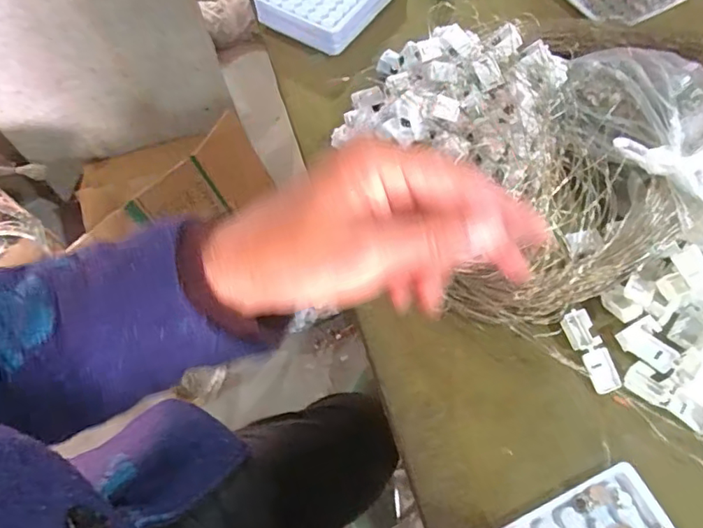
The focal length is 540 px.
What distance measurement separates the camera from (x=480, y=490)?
33.5cm

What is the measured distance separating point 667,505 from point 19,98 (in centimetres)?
108.2

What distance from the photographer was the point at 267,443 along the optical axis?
568 millimetres

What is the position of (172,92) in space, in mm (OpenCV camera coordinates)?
(-365, -349, 1096)

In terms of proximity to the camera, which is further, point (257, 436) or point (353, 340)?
point (353, 340)

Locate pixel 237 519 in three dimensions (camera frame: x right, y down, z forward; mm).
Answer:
(-101, 226, 489)

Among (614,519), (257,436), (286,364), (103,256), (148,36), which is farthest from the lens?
(286,364)

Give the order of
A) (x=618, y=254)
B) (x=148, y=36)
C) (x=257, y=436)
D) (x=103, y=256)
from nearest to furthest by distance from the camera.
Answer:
(x=103, y=256) → (x=618, y=254) → (x=257, y=436) → (x=148, y=36)

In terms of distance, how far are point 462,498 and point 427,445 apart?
0.036 m

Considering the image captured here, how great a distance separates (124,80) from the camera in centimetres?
101.6

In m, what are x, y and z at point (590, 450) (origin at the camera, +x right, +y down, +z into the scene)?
(0.147, 0.115, 0.338)

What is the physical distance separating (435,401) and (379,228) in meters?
0.174

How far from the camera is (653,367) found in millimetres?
356

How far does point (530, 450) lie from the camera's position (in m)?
0.342

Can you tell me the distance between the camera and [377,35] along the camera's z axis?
52.6 cm

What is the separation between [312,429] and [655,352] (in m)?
0.358

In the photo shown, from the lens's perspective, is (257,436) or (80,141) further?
(80,141)

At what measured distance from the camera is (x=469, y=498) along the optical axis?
0.333 m

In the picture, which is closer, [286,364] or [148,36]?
[148,36]

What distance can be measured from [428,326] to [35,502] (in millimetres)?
241

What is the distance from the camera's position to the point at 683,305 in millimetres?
368

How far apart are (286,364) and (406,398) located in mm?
752

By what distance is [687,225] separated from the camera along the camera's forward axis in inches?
14.70
